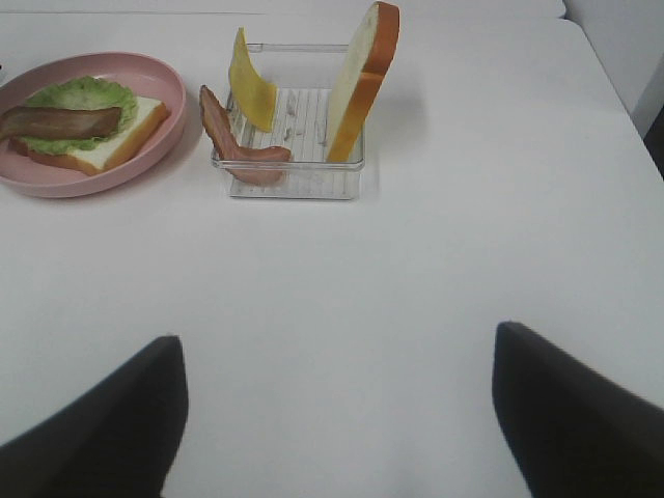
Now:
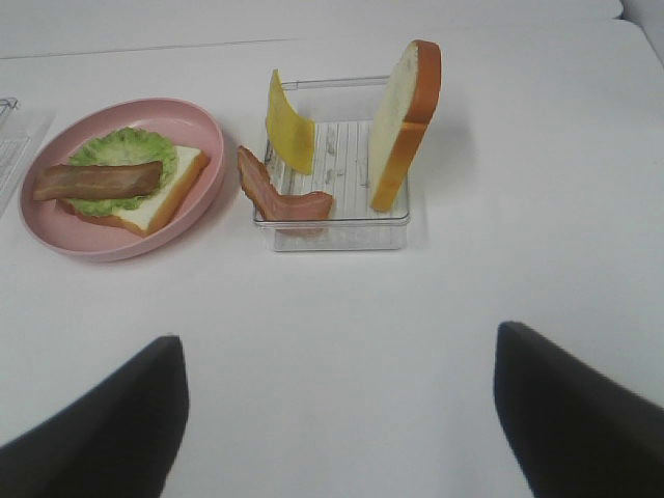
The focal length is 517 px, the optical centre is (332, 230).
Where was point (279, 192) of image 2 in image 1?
[239, 144]
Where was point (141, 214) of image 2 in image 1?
[97, 154]
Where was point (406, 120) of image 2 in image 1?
[364, 70]
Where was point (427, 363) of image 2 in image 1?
[374, 297]
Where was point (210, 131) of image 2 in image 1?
[172, 85]
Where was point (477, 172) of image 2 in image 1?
[428, 138]
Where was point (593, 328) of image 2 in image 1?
[526, 270]
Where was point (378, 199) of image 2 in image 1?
[334, 151]
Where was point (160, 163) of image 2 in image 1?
[119, 109]
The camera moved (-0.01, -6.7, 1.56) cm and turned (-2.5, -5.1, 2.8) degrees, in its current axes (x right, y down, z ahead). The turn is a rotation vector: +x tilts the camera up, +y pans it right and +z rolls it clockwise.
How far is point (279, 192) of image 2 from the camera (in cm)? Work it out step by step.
In image 1: (239, 144)
Lens distortion: small
Without the rotation = (239, 144) rotated by (2.5, 5.1, -2.8) degrees = (281, 125)
Disparity in y = 125 - 192 = -67 px
Pixels from centre = 125 - 230 = -105 px
Depth = (focal length · move down - pixels from centre · move ahead) / disparity = (517 · (-6.7) - (-105) · 1.56) / (-67) = (-3463.9 - (-163.8)) / (-67) = -3300.1 / (-67) = 49.3 cm
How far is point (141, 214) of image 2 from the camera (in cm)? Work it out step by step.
In image 1: (97, 154)
Lens distortion: small
Without the rotation = (97, 154) rotated by (2.5, 5.1, -2.8) degrees = (145, 144)
Disparity in y = 144 - 214 = -70 px
Pixels from centre = 144 - 230 = -86 px
Depth = (focal length · move down - pixels from centre · move ahead) / disparity = (517 · (-6.7) - (-86) · 1.56) / (-70) = (-3463.9 - (-134.16)) / (-70) = -3329.74 / (-70) = 47.6 cm
